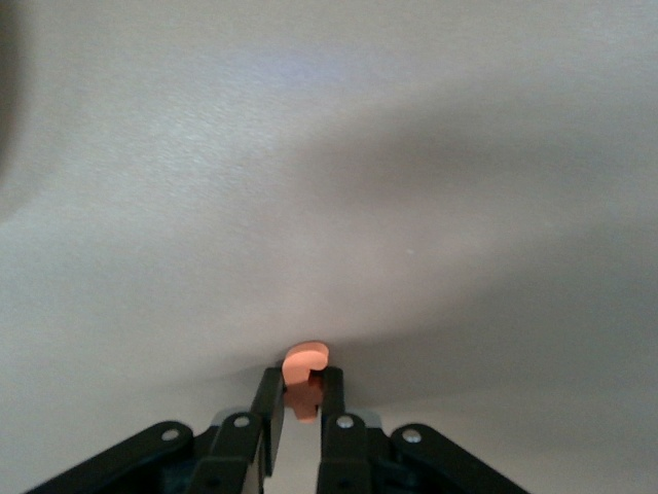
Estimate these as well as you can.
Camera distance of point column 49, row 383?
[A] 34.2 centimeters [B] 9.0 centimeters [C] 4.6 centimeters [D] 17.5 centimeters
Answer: [D] 17.5 centimeters
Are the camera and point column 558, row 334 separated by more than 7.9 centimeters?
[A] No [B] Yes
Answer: [B] Yes
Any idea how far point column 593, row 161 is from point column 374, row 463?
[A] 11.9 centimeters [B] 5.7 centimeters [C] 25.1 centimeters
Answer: [A] 11.9 centimeters
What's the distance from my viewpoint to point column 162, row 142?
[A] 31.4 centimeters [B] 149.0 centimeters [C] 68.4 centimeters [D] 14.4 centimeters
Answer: [D] 14.4 centimeters
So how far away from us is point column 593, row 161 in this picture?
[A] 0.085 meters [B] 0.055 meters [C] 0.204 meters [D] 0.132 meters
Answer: [D] 0.132 meters
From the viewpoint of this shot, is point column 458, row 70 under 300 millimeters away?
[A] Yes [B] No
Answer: [A] Yes
